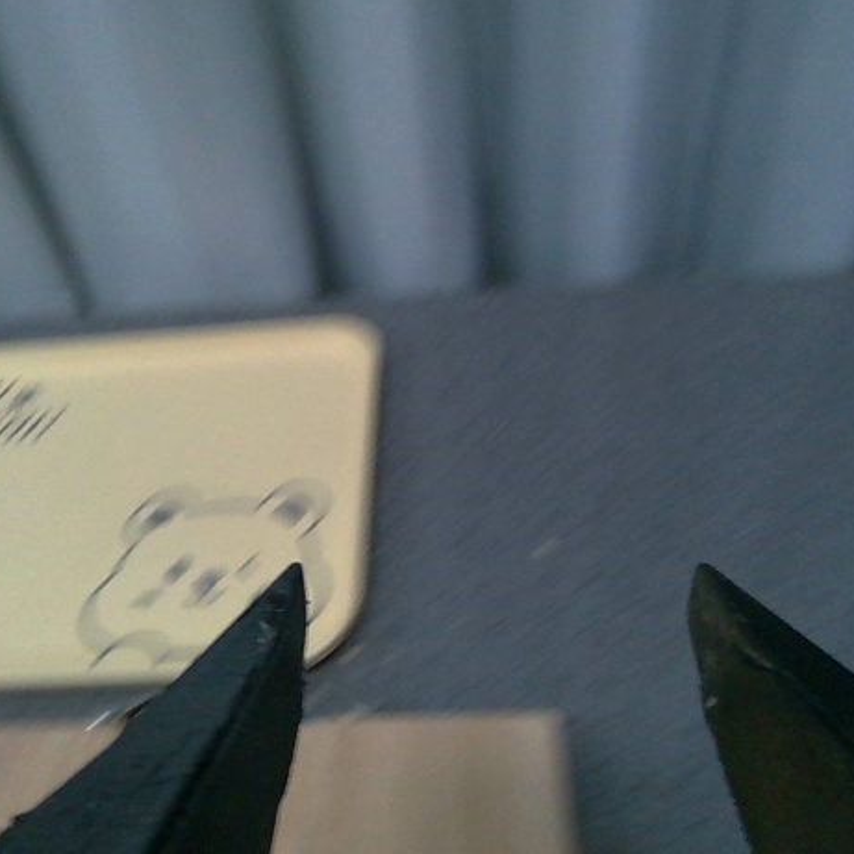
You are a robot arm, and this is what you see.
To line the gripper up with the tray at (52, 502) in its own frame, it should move 198 millimeters to the left and 155 millimeters down.
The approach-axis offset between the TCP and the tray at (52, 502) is 226 millimeters.
